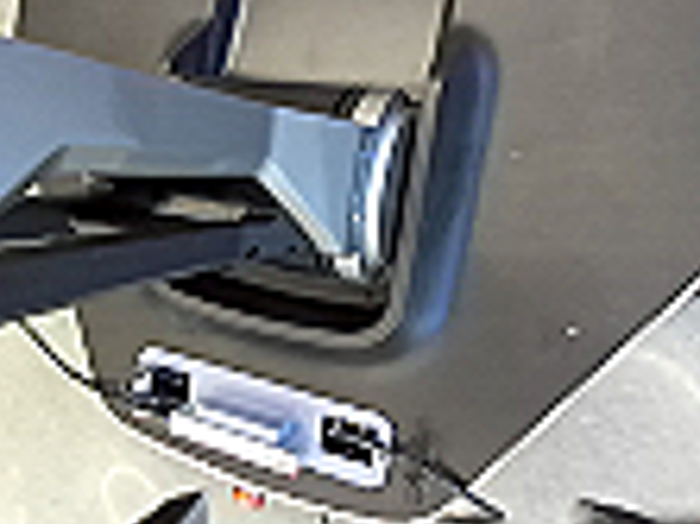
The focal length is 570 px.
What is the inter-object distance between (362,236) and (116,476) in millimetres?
825

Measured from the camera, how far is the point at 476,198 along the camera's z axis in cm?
37.0

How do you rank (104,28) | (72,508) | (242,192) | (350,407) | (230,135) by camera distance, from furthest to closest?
(72,508), (104,28), (350,407), (242,192), (230,135)

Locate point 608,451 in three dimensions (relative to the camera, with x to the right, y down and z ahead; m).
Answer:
(0.283, 0.209, 0.649)

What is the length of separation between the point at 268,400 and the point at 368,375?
0.280ft

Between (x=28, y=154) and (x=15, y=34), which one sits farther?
(x=15, y=34)

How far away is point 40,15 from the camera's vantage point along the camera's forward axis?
0.514 metres

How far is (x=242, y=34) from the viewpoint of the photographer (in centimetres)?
48.1

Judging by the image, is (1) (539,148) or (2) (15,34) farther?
(2) (15,34)

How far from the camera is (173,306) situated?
467 mm

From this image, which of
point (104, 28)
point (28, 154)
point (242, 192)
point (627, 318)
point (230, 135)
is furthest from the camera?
point (104, 28)

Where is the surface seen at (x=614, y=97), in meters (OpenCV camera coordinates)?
(0.159, -0.099, 0.352)

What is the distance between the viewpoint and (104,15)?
0.489m

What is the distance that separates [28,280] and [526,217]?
288mm

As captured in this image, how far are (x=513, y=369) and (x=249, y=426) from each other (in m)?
0.191

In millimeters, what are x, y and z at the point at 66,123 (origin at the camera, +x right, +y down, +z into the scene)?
(-76, -37, 147)

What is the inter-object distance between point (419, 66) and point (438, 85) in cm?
8.9

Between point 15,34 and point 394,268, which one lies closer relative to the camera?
point 394,268

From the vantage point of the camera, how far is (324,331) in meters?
0.383

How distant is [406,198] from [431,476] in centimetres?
18.4

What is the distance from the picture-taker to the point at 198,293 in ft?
1.436

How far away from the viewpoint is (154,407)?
0.458 meters

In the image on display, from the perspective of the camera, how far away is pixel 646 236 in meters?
0.346
